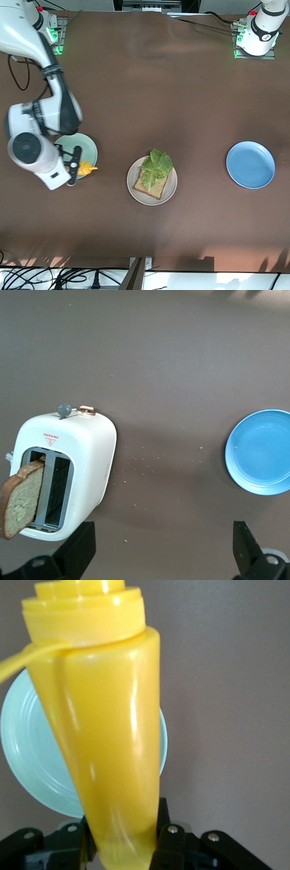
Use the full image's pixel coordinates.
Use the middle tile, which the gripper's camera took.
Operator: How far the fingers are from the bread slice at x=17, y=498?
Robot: 0.292 meters.
